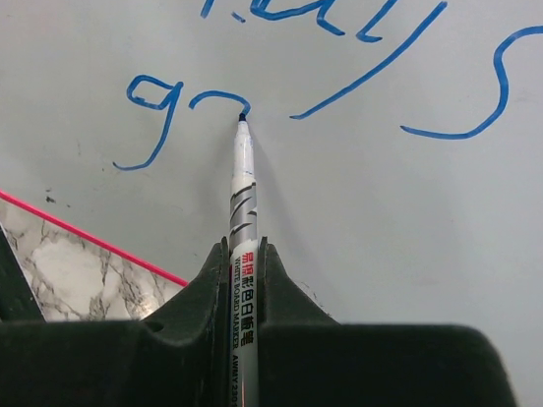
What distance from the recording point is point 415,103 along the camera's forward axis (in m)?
0.144

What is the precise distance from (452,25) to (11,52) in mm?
179

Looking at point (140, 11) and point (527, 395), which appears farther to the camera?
point (527, 395)

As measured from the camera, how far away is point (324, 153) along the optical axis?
0.166 metres

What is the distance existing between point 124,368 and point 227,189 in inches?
6.18

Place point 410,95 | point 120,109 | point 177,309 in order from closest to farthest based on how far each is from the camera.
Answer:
point 177,309 → point 410,95 → point 120,109

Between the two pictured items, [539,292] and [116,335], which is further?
[539,292]

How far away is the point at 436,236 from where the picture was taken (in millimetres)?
181

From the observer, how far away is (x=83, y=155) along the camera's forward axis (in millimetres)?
197

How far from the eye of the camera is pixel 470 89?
5.41 inches

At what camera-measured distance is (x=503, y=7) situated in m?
0.120

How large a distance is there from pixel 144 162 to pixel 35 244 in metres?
0.142

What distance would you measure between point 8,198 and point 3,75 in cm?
8.7

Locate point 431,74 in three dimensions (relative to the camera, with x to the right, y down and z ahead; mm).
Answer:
(57, -46, 137)

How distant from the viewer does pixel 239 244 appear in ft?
0.419

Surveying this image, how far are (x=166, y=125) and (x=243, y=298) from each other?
98mm

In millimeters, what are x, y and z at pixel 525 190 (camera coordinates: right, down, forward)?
(104, -5, 158)

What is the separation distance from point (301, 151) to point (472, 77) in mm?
70

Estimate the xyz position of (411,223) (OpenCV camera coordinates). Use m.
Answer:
(0.065, 0.009, 0.180)

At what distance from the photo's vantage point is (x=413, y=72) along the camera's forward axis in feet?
0.452

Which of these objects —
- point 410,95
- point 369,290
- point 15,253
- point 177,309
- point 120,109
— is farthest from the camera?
point 15,253

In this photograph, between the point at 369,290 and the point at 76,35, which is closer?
the point at 76,35

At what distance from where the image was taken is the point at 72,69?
0.544 feet
